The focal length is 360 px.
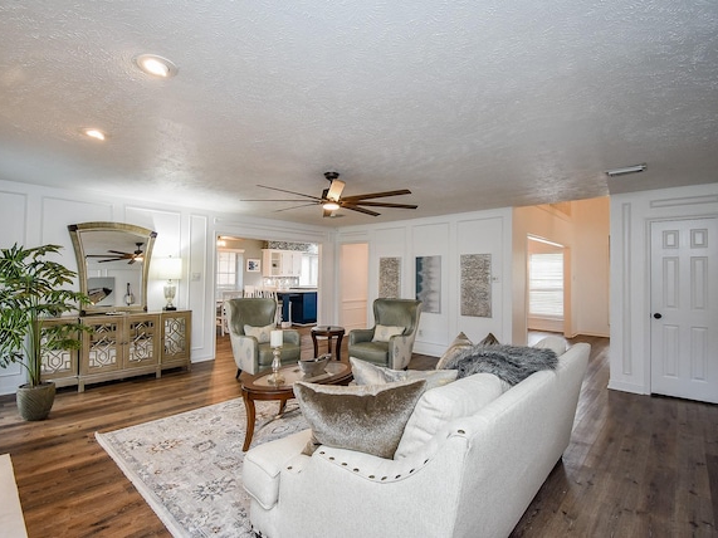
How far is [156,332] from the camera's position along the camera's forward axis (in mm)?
4529

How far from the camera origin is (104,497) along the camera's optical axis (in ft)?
6.76

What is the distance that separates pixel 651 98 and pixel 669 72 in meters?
0.29

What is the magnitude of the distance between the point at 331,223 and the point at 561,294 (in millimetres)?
5725

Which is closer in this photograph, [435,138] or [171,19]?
[171,19]

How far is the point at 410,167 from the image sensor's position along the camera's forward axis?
3.39 metres

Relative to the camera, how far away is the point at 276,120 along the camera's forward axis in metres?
2.33

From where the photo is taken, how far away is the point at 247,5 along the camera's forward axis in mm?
1345

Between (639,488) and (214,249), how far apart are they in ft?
17.9

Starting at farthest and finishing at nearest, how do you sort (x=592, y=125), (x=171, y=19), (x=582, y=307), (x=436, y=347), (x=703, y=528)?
(x=582, y=307), (x=436, y=347), (x=592, y=125), (x=703, y=528), (x=171, y=19)

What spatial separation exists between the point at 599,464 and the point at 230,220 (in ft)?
17.5

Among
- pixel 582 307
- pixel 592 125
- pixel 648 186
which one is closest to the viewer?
pixel 592 125

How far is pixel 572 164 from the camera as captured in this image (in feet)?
10.7

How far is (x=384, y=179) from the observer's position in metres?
3.76

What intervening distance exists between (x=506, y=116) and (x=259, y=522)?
2666mm

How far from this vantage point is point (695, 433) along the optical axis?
320cm

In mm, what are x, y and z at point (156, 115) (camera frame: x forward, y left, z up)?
(2243, 1305, 990)

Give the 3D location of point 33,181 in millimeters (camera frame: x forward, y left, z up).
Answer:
(3805, 3606, 966)

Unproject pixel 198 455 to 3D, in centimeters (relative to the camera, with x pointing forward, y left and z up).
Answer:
(254, 117, -135)

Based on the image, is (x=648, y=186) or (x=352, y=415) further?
(x=648, y=186)

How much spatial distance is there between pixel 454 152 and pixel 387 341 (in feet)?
8.59

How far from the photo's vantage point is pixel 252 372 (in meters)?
4.08

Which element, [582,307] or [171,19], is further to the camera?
[582,307]
